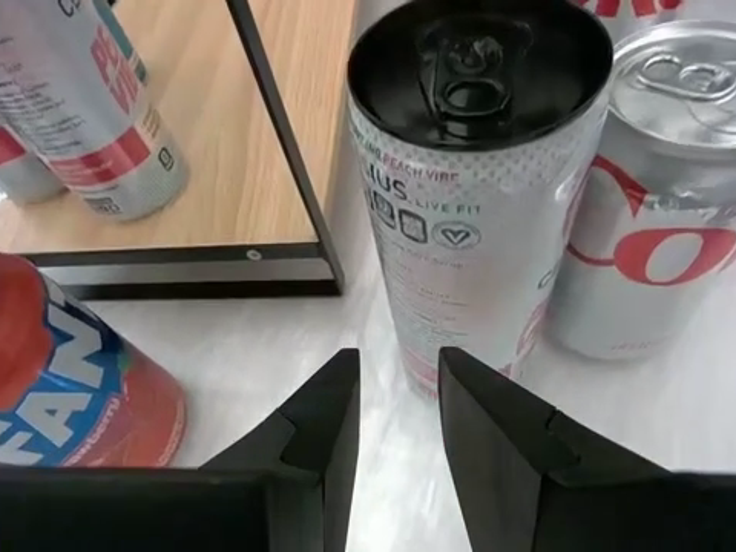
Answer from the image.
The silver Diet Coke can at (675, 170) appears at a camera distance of 13.3 centimetres.
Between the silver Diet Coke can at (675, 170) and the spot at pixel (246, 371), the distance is 19.6 centimetres.
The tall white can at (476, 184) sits 9.8 centimetres from the camera.
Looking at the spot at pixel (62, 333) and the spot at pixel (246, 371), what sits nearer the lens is the spot at pixel (62, 333).
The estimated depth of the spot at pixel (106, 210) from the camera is 23.8 centimetres.
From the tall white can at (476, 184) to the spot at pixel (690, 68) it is 9.1 centimetres.
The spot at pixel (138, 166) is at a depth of 22.7 centimetres.
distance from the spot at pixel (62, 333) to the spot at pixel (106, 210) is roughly 10.5 centimetres
